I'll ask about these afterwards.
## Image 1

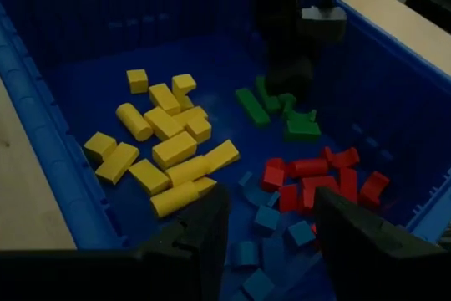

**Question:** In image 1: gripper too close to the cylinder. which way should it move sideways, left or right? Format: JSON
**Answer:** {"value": "right"}

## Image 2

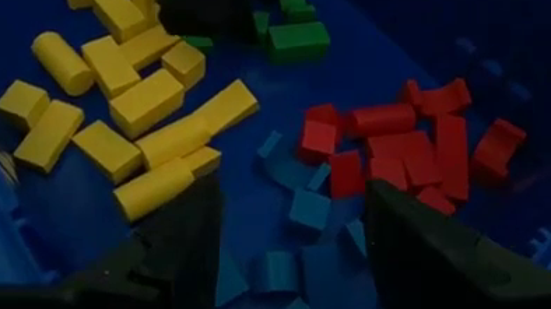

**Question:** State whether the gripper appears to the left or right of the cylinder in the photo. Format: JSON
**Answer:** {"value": "right"}

